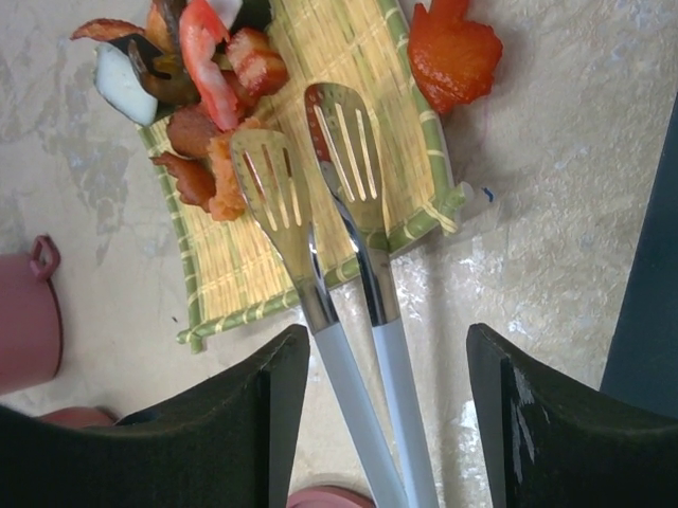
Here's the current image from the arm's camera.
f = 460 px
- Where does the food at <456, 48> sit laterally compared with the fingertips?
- It comes to 1 in to the right.
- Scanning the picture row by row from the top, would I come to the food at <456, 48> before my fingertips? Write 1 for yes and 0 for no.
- 1.
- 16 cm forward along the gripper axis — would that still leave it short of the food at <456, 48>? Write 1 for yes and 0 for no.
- 0
